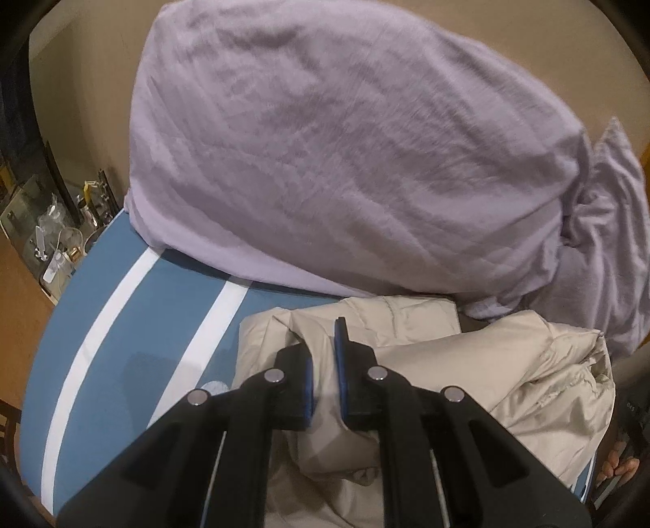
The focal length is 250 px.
Question: Can you tell how far the spot at <146, 176> is from the camera?
Answer: ~9 inches.

Question: Estimate the distance that separates the spot at <472, 286> and the spot at <490, 301>.
Answer: ~3 inches.

Question: Any big lilac pillow in view? (Y/N)
Answer: Y.

